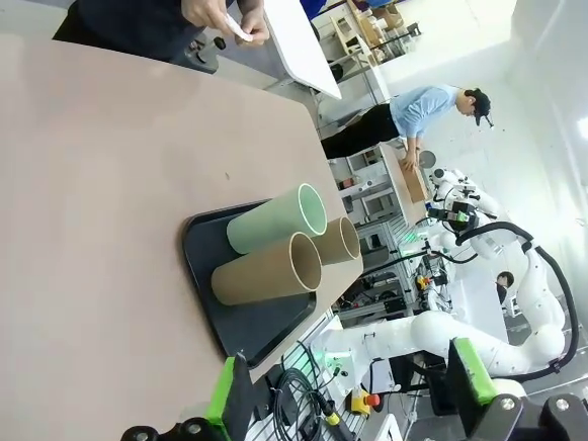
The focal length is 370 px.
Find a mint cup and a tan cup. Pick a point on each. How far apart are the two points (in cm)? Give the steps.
Mint cup: at (298, 211), depth ≈ 55.3 cm
Tan cup: at (284, 268), depth ≈ 48.7 cm
Gap in the image plane ≈ 8.3 cm
Depth gap = 55.3 − 48.7 = 6.6 cm
Distance = √(gap in the image plane² + depth gap²) = √(8.3² + 6.6²) = 10.6 cm
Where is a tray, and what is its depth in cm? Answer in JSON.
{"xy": [250, 329], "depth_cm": 61.3}
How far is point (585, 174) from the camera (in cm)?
356.3
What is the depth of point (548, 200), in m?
4.840
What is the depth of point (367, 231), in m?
2.896
